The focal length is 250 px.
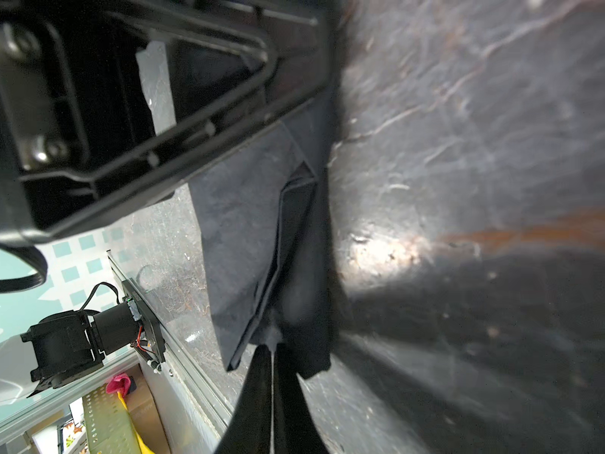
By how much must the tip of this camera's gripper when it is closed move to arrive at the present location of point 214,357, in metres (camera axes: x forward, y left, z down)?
(0.105, 0.058, 0.051)

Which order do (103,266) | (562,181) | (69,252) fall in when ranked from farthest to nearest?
1. (103,266)
2. (69,252)
3. (562,181)

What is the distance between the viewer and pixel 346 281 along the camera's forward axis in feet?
0.280

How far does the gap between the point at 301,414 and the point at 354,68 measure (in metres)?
0.081

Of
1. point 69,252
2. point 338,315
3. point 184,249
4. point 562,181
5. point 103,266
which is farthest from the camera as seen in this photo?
point 103,266

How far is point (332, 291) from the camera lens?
0.091m

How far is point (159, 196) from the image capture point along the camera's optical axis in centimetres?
6.7

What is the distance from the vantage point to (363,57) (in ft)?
0.201

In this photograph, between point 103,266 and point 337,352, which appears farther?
point 103,266

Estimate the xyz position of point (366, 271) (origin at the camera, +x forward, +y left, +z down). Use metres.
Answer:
(0.079, -0.018, 0.012)

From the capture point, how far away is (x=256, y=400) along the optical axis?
68 mm

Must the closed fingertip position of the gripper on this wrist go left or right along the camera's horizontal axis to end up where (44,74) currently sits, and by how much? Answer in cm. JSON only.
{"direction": "left", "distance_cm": 4.7}

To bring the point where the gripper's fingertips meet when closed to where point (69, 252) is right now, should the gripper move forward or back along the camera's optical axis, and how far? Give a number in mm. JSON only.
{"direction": "forward", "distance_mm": 453}

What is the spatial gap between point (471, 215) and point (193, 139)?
6.4cm

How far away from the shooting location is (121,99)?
0.068m

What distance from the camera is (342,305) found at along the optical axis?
0.295 feet

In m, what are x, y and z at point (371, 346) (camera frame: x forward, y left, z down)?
(0.086, -0.021, 0.036)

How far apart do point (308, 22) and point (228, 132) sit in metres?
0.028

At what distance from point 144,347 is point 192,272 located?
30.1 cm

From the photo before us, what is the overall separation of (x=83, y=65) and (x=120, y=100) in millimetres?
14

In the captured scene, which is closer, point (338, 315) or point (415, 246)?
point (415, 246)

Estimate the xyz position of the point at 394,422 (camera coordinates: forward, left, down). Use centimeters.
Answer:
(8.9, -2.9, 5.9)

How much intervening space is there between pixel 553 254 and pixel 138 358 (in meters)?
0.849

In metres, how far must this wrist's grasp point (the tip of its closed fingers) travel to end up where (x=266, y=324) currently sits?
0.013

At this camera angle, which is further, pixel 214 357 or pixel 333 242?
pixel 214 357

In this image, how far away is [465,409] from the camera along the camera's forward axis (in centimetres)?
7.1

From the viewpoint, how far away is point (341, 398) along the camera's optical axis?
104 millimetres
